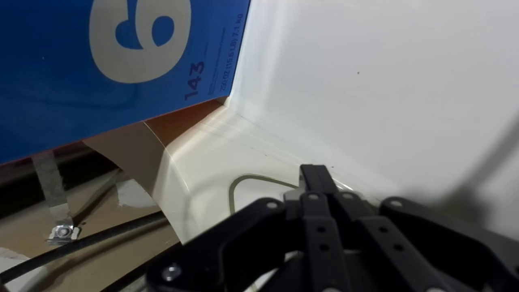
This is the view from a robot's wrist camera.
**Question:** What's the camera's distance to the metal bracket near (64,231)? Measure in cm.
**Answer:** ~62.0 centimetres

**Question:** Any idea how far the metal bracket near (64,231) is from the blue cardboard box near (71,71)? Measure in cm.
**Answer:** ~56.9 centimetres

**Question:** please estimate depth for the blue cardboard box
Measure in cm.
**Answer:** ~18.5 centimetres

